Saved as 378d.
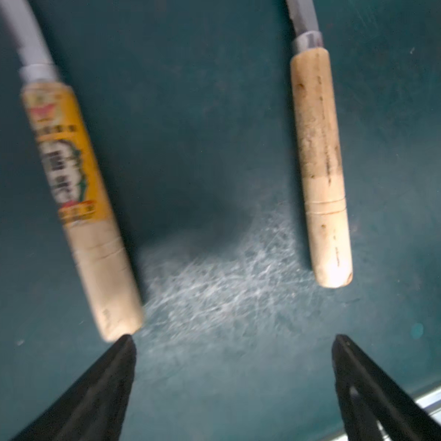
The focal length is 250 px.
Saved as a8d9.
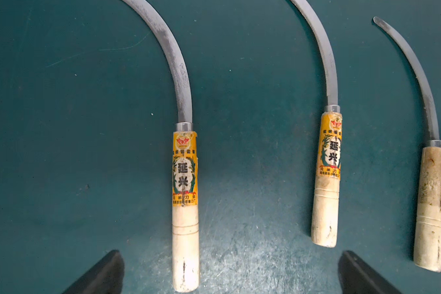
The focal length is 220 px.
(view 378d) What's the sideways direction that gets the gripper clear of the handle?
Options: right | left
left
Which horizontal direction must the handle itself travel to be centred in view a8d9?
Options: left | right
left
